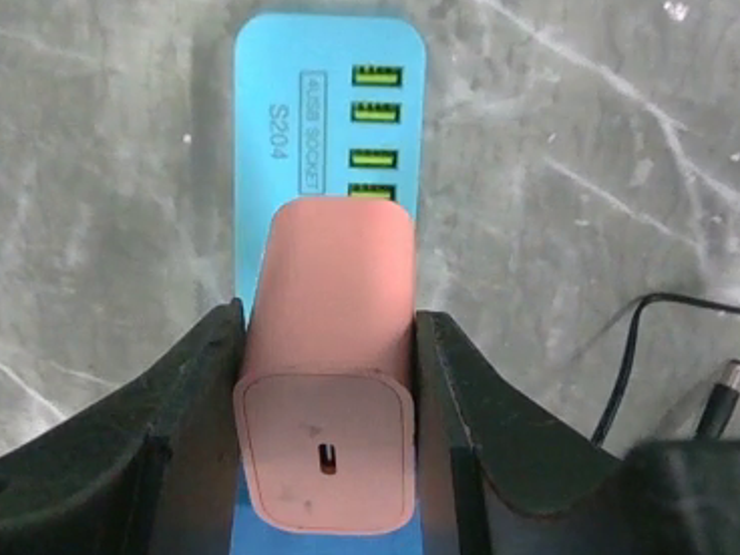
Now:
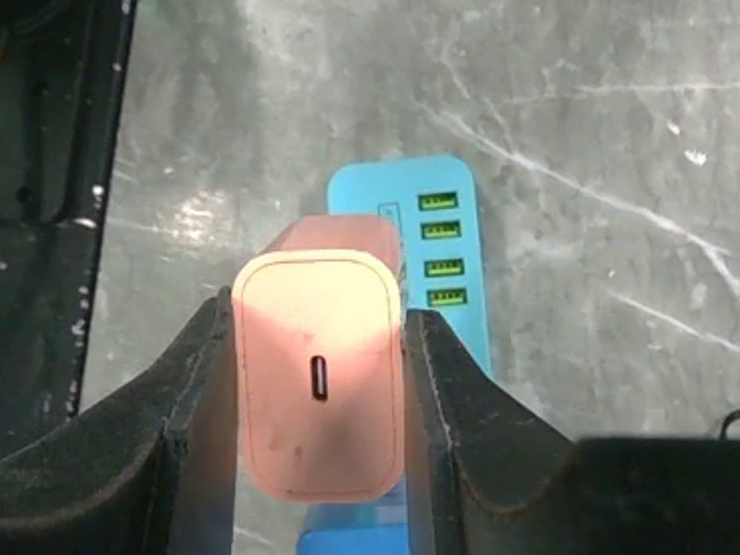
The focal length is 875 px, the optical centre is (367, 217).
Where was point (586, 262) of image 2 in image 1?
[525, 122]
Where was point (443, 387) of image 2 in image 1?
on the gripper
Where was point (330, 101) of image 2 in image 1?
out of view
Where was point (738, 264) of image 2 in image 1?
[693, 141]
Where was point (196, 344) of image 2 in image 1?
on the gripper
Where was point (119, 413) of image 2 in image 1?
on the gripper
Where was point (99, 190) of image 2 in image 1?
out of view
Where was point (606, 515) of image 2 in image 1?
on the gripper
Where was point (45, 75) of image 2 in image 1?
out of view
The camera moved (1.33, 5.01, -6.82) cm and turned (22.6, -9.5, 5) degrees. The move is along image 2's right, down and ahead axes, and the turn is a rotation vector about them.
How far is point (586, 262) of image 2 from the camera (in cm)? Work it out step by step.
In image 1: (525, 122)
Lens distortion: small
With the camera's turn undone = (525, 122) rotated by (-22.6, 9.5, -5) degrees = (697, 457)
Shift in y = 457 - 262 = 195 px
Pixels from centre = 457 - 217 = 240 px
Depth = (focal length * move down - pixels from centre * move ahead) / shift = (875 * 5.01 - 240 * (-6.82)) / 195 = (4383.75 - (-1636.8)) / 195 = 6020.55 / 195 = 30.9 cm
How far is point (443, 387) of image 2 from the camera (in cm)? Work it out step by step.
In image 1: it moves with the camera, so can't triangulate
Estimated depth ≈ 10.3 cm
